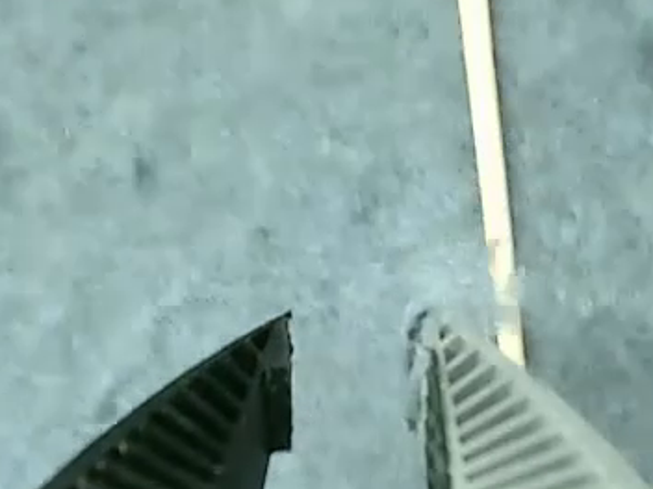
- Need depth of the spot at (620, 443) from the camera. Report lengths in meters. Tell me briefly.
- The estimated depth of the spot at (620, 443) from the camera is 0.201 meters.
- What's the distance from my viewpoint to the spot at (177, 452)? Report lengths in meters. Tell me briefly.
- The spot at (177, 452) sits 0.102 meters from the camera.
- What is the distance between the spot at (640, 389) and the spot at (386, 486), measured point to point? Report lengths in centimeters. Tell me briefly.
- Between the spot at (640, 389) and the spot at (386, 486), the distance is 6.5 centimeters.
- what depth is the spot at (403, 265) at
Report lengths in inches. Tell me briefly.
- The spot at (403, 265) lies at roughly 7.3 inches from the camera.
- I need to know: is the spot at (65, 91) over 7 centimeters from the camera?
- yes
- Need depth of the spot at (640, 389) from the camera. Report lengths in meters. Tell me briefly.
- Measured from the camera, the spot at (640, 389) is 0.194 meters away.
